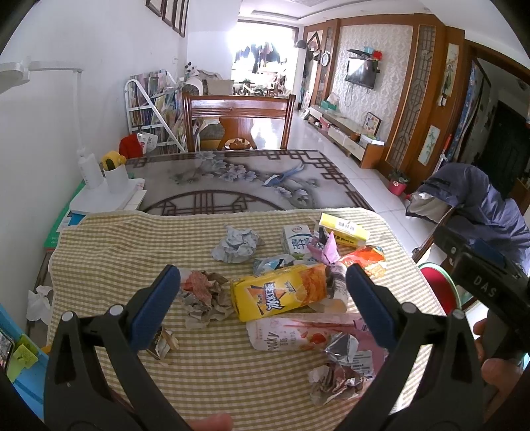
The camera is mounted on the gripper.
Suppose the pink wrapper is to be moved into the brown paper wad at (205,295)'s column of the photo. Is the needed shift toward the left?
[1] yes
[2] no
[1]
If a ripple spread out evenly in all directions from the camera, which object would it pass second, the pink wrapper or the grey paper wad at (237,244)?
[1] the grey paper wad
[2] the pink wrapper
[1]
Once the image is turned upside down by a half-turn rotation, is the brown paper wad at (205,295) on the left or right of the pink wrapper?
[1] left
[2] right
[2]
